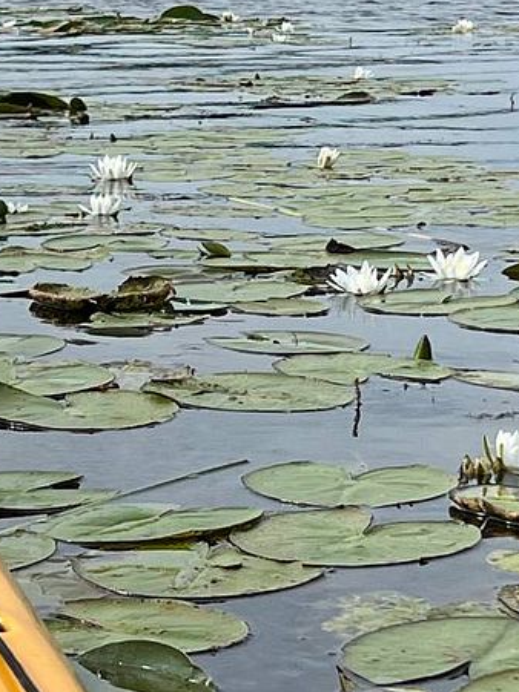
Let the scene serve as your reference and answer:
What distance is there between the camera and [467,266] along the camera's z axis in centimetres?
436

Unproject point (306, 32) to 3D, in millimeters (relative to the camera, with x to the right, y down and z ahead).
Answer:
(387, -2591, 15148)

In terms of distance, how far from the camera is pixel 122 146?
7.60 m

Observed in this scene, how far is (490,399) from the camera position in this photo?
3.69 meters

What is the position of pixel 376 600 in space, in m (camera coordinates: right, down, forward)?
(0.17, 0.36, 2.62)

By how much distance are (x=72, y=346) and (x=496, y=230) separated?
6.14 feet

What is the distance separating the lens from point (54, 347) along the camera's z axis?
399 cm

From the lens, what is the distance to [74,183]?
21.9 ft

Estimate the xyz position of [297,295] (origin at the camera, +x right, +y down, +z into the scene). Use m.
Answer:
(0.09, -0.13, 4.60)

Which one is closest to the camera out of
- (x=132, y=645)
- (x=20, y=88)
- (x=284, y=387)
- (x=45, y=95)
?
(x=132, y=645)

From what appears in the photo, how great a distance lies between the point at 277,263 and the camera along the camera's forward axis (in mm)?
4927

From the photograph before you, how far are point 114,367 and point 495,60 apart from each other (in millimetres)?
9087

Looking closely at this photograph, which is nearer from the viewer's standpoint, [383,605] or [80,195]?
[383,605]

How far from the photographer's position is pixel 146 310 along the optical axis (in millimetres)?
4449

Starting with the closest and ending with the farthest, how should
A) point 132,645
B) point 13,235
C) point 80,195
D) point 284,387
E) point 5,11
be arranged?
point 132,645, point 284,387, point 13,235, point 80,195, point 5,11

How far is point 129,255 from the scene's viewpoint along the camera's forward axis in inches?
203

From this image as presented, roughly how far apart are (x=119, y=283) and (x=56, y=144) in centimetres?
308

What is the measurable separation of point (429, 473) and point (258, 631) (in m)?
0.66

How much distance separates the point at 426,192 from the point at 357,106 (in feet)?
11.0

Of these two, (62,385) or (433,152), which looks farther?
(433,152)

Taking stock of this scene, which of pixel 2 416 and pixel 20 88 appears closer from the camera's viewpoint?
pixel 2 416

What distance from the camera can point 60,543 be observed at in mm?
2843

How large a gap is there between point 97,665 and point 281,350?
170 centimetres
